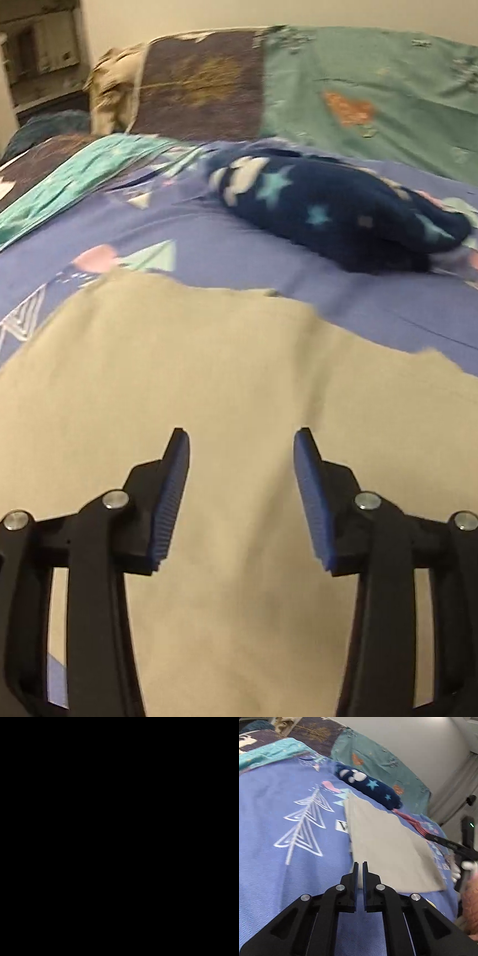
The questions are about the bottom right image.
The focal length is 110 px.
pixel column 411, row 871 z distance from camera: 9.7 inches
lens-to-pixel column 410, row 866 distance: 10.2 inches
depth to pixel column 412, row 819: 23.9 inches
pixel column 309, row 889 depth value: 4.6 inches
which nearer pixel column 381, row 825 vs pixel column 393, row 769: pixel column 381, row 825
depth to pixel column 385, row 902: 2.4 inches
